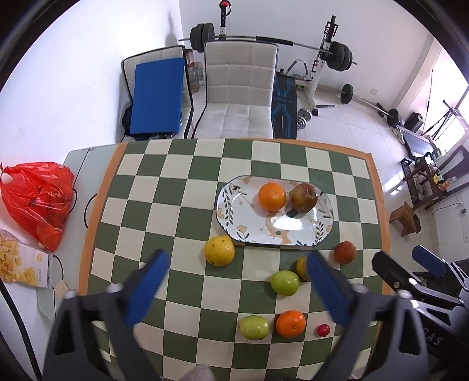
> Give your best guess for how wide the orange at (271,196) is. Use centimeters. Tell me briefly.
Looks like 6.2 cm.
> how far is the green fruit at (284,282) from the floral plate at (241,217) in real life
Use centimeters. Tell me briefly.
Just about 17.1 cm.
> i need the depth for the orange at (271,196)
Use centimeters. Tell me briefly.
It's roughly 37.6 cm from the lens.
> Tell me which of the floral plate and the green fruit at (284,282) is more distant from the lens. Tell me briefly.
The floral plate, I'd say.
